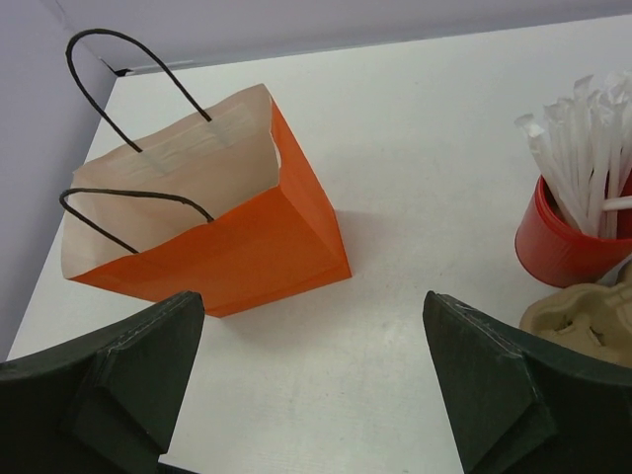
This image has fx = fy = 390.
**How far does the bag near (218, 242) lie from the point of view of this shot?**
Approximately 34.4 centimeters.

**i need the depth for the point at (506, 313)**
Approximately 46.1 centimeters.

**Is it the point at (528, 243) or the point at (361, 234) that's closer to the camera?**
The point at (528, 243).

